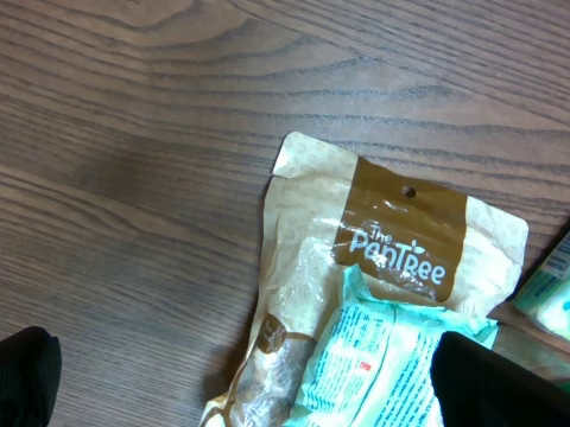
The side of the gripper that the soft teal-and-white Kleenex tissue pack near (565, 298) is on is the right.
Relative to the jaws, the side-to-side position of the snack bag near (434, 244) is 4.2 inches to the right.
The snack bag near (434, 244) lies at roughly 8.2 inches from the camera.
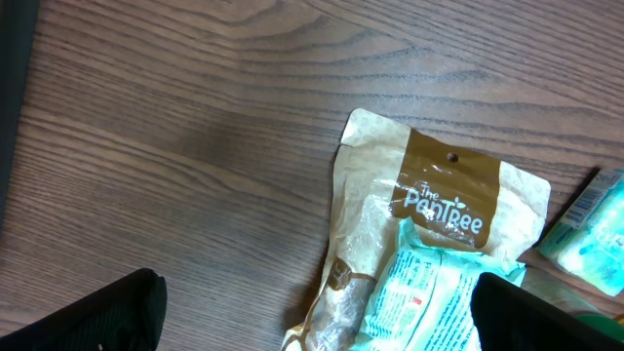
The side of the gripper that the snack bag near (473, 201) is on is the right.
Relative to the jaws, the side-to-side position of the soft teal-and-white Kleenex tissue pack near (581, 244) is 7.2 inches to the right.
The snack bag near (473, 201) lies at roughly 8.2 inches from the camera.
